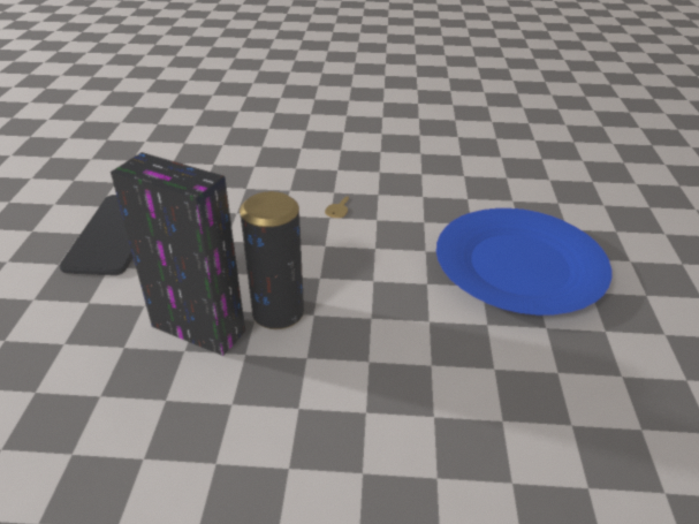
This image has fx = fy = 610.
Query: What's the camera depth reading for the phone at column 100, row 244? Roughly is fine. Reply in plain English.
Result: Depth: 70 cm.
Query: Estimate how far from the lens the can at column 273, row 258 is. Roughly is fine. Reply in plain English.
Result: It's about 54 cm away.
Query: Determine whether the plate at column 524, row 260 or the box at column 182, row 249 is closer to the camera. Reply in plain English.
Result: Closer: the box
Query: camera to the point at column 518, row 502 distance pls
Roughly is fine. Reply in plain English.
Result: Its depth is about 46 cm.
